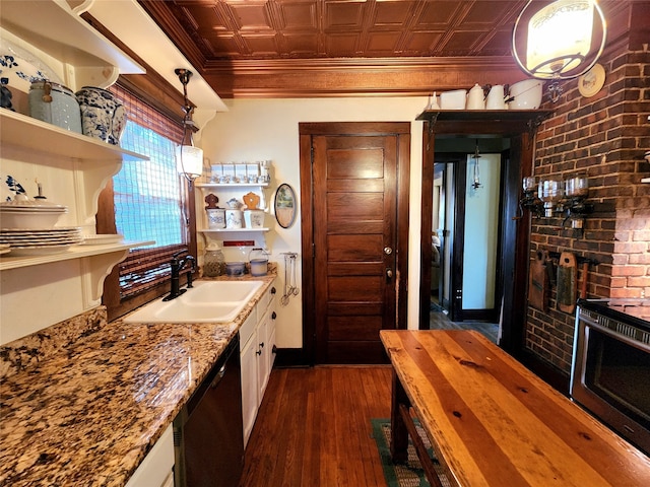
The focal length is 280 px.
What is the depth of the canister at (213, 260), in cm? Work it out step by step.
Edge pixels: (213, 243), (213, 277)
Actual size ≈ 30.2 cm
Size in pixels = 277 - 243 = 34 px
Depth = focal length * actual size / size in pixels = 280 * 30.2 / 34 = 248.7 cm
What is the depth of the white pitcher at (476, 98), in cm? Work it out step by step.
Edge pixels: (476, 83), (476, 110)
Actual size ≈ 22.1 cm
Size in pixels = 110 - 83 = 27 px
Depth = focal length * actual size / size in pixels = 280 * 22.1 / 27 = 229.2 cm
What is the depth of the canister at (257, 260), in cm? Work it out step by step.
Edge pixels: (258, 247), (258, 276)
Actual size ≈ 25.0 cm
Size in pixels = 276 - 247 = 29 px
Depth = focal length * actual size / size in pixels = 280 * 25.0 / 29 = 241.4 cm
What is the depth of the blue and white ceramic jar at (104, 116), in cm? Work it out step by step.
Edge pixels: (100, 87), (100, 140)
Actual size ≈ 19.5 cm
Size in pixels = 140 - 87 = 53 px
Depth = focal length * actual size / size in pixels = 280 * 19.5 / 53 = 103.0 cm
